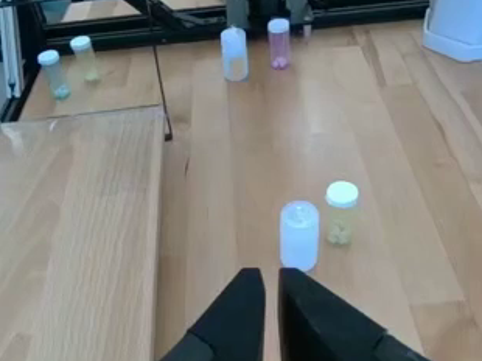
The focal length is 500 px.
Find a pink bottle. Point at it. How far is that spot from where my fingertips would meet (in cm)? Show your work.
Where the fingertips would meet: pixel (267, 296), depth ≈ 10.9 cm
Pink bottle: pixel (277, 25), depth ≈ 65.2 cm
Forward = object depth − fingertip depth = 65.2 − 10.9 = 54.3 cm
Right of the fingertips ≈ 6.7 cm
Down from the fingertips ≈ -25.9 cm
Straight-line distance = √(forward² + right² + down²) = √(54.3² + 6.7² + (-25.9)²) = 60.5 cm
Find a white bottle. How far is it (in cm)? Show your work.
Location: (232, 36)
Edge pixels: (232, 26), (237, 79)
Size in pixels = √((237 − 232)² + (79 − 26)²) = 53 px
Real size ≈ 6.8 cm
Distance from the camera = focal length × real size ÷ size in pixels = 500 × 6.8 ÷ 53 = 64.2 cm
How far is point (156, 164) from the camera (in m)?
0.51
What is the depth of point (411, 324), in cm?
40.7
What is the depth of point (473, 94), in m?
0.61
